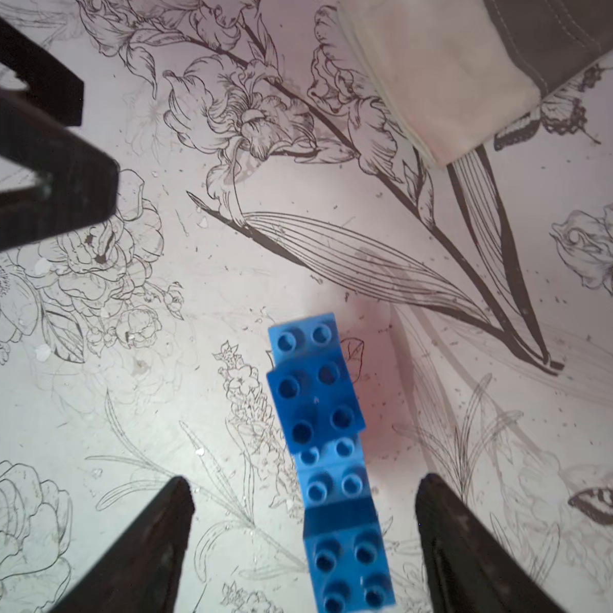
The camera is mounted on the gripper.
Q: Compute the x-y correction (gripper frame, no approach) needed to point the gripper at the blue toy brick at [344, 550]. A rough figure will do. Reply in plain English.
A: 15 mm to the right and 55 mm down in the tool frame.
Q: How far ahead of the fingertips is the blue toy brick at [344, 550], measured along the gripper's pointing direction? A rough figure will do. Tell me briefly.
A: Around 18 mm forward.
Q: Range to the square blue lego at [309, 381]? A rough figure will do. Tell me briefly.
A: Depth: 134 mm.
